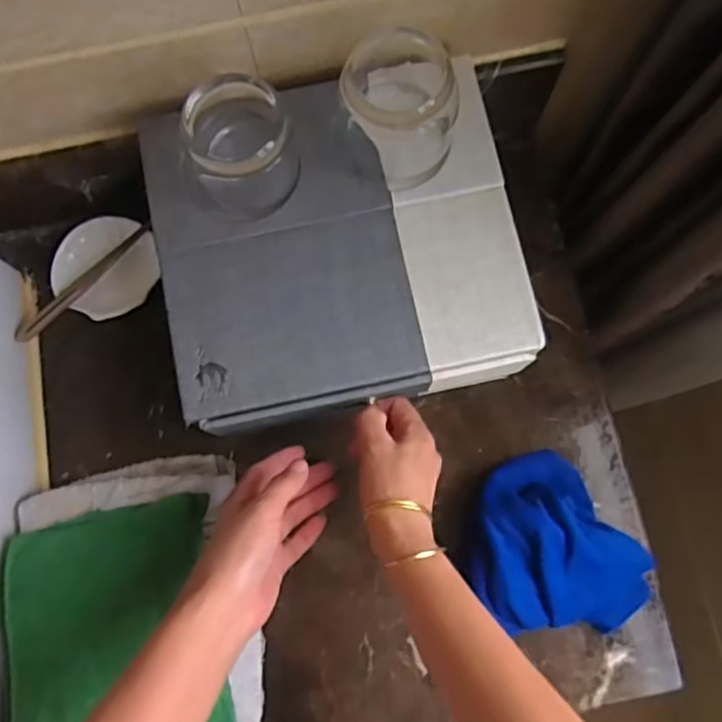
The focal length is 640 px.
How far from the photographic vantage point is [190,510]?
0.484 m

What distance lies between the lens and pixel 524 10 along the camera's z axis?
48.6cm

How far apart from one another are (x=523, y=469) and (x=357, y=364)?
0.200m

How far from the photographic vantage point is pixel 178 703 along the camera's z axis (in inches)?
12.73

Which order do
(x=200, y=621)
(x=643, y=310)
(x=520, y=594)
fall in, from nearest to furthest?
(x=200, y=621)
(x=520, y=594)
(x=643, y=310)

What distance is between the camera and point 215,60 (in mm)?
457

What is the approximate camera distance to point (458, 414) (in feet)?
1.876

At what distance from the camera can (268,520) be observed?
39.0cm

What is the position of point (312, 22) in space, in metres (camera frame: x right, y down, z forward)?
(-0.033, -0.231, 0.439)

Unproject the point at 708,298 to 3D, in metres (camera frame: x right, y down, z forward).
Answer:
(0.313, -0.056, 0.580)

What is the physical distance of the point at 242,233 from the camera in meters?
0.459

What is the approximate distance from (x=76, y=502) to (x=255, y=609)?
0.721ft

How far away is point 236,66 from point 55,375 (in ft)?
1.052

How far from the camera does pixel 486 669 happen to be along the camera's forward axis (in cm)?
33.0

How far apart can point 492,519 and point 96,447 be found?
1.159ft

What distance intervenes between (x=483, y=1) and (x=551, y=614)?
0.462 metres

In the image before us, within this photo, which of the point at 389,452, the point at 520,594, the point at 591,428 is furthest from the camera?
the point at 591,428

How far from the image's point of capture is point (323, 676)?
54.0cm

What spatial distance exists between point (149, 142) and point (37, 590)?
33.2cm

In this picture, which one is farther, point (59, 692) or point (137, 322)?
point (137, 322)

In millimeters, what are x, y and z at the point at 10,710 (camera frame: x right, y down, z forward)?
(-245, 244, 449)

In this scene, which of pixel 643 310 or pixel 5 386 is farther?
pixel 643 310
